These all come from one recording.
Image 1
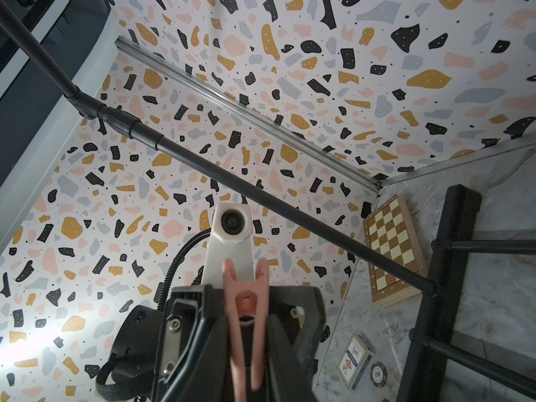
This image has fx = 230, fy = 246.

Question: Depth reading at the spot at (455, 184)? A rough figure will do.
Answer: I'd estimate 46 centimeters.

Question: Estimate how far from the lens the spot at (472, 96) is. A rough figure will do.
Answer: It's about 43 centimeters away.

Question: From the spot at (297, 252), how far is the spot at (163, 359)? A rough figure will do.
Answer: I get 64 centimeters.

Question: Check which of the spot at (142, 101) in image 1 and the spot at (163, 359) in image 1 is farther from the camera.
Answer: The spot at (142, 101) in image 1 is the more distant one.

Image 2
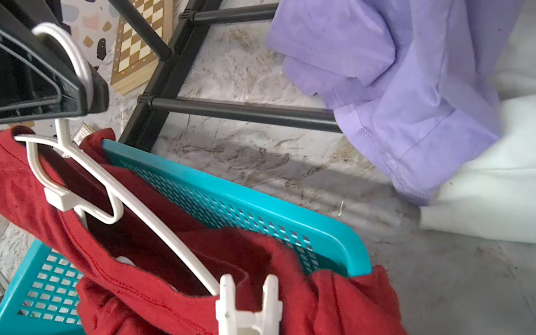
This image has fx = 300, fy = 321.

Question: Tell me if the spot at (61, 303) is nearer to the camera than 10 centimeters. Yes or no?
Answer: No

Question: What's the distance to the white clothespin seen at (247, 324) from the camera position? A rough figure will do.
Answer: Around 9 centimeters.

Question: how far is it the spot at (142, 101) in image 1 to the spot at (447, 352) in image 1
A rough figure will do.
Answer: Approximately 90 centimeters.

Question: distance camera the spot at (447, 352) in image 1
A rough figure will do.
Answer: Estimated at 35 centimeters.

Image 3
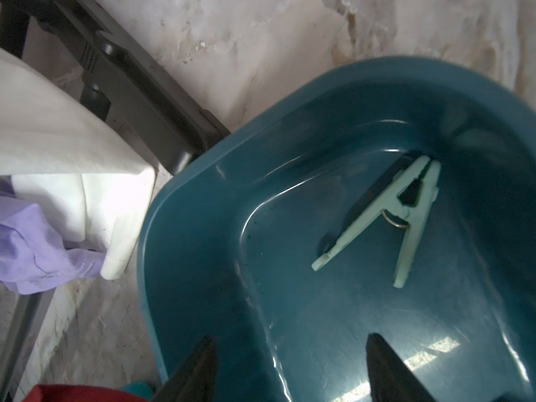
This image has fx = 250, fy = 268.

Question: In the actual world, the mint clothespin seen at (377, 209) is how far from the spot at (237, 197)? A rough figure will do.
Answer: They're about 8 centimeters apart.

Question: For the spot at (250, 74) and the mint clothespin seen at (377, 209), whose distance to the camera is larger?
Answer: That's the spot at (250, 74).

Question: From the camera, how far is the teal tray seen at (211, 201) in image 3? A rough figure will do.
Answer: About 14 centimeters from the camera.

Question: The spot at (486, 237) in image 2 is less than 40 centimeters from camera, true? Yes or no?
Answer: Yes

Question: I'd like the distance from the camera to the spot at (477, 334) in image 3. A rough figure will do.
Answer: Its depth is about 11 centimeters.

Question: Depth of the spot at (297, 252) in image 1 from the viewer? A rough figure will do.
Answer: 74 centimeters or so.

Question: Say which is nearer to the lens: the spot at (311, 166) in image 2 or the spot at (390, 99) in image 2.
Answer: The spot at (390, 99) in image 2.

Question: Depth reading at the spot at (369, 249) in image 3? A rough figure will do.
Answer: Approximately 13 centimeters.

